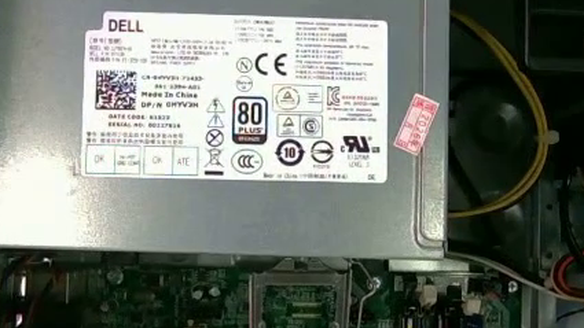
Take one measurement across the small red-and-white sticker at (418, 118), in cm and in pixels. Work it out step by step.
Real size ≈ 1.5 cm
Edge pixels: (405, 150), (428, 97)
Size in the image = √((428 - 405)² + (150 - 97)²) = 58 px
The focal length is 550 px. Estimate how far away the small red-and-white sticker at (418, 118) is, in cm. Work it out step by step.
Depth = focal length · real size / size in the image = 550 · 1.5 / 58 = 14.2 cm
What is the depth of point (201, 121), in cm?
13.8
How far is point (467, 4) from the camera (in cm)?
18.9
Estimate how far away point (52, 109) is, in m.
0.14
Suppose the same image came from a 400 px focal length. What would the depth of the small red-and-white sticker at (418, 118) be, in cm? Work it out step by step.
Depth = focal length · real size / size in the image = 400 · 1.5 / 58 = 10.3 cm
